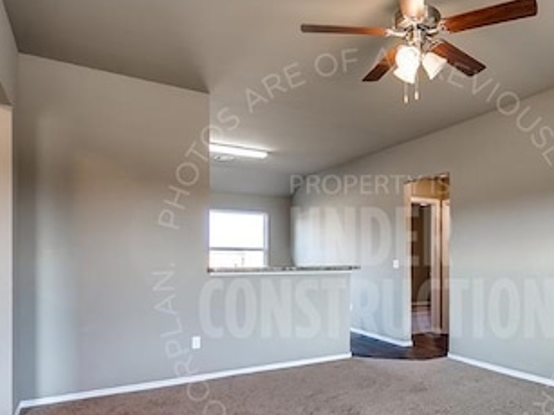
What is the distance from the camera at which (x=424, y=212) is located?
7.12 meters

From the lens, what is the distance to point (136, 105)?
439cm

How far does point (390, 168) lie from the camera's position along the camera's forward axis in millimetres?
5938

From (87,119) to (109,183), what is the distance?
51 cm

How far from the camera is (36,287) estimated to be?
3.93 meters

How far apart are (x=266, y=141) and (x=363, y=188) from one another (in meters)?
1.51

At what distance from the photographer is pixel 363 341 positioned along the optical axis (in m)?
5.83

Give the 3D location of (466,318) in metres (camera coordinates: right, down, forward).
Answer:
(2.05, 1.20, 4.50)

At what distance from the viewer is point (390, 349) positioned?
526 cm

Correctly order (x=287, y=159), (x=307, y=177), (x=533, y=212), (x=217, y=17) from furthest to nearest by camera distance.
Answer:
1. (x=307, y=177)
2. (x=287, y=159)
3. (x=533, y=212)
4. (x=217, y=17)

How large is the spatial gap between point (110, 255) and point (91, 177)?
25.1 inches

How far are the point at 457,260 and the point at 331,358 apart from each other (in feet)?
5.79

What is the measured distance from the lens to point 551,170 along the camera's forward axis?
370cm

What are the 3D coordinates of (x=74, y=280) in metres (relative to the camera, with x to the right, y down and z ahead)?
(-1.54, 0.63, 4.03)

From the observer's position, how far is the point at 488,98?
4.08 metres

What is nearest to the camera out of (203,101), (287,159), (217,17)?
(217,17)

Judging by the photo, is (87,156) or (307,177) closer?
(87,156)

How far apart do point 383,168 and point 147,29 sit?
3.51m

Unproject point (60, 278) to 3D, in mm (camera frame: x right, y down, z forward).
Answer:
(-1626, 606, 3994)

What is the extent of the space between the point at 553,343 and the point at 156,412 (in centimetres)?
328

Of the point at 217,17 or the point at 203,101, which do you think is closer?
the point at 217,17

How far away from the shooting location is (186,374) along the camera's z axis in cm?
425

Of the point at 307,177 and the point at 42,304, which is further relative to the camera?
the point at 307,177
